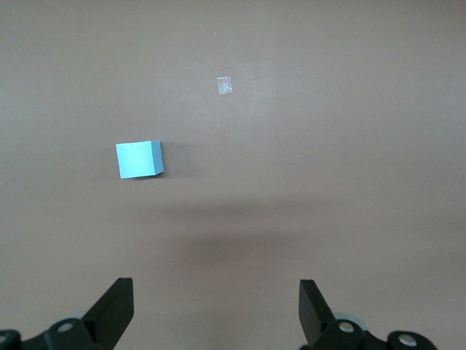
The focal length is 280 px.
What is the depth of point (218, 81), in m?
0.518
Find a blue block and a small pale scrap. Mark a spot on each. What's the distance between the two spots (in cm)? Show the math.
Blue block: at (140, 158), depth ≈ 48.1 cm
Small pale scrap: at (226, 87), depth ≈ 51.9 cm
Gap in the image plane ≈ 19.7 cm
Depth gap = 51.9 - 48.1 = 3.8 cm
Straight-line distance = sqrt(gap in the image plane^2 + depth gap^2) = sqrt(19.7^2 + 3.8^2) = 20.1 cm
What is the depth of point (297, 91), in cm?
51.9
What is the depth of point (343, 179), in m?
0.543
